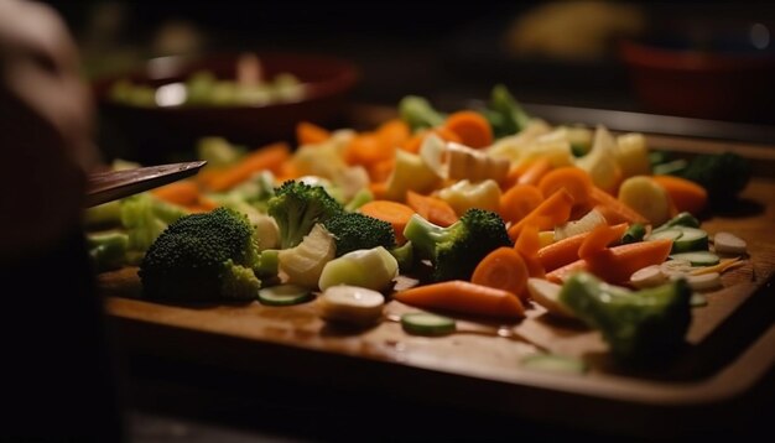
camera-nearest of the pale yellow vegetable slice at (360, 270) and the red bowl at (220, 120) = the pale yellow vegetable slice
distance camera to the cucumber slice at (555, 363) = 71.3 cm
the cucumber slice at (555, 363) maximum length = 2.9 cm
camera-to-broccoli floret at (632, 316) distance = 71.3 cm
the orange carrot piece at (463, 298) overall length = 6.3 cm
